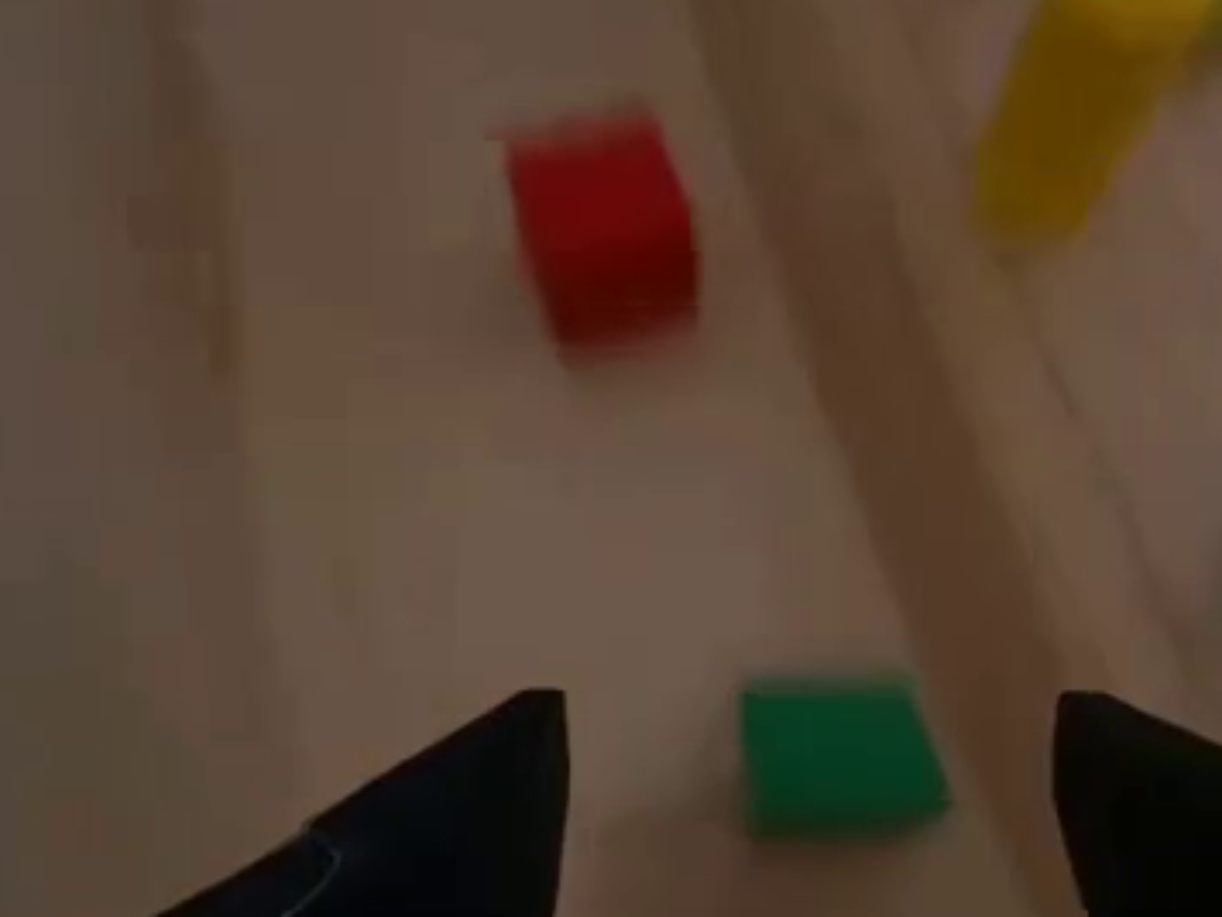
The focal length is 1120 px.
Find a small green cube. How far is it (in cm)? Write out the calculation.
Position in the image: (839, 757)
Edge pixels: (743, 759), (938, 759)
Apparent size = 938 - 743 = 195 px
Physical size: about 3.0 cm
Depth = focal length * physical size / apparent size = 1120 * 3.0 / 195 = 17.2 cm
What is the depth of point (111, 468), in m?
0.21
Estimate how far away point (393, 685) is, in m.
0.20
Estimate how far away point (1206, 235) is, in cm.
24.1
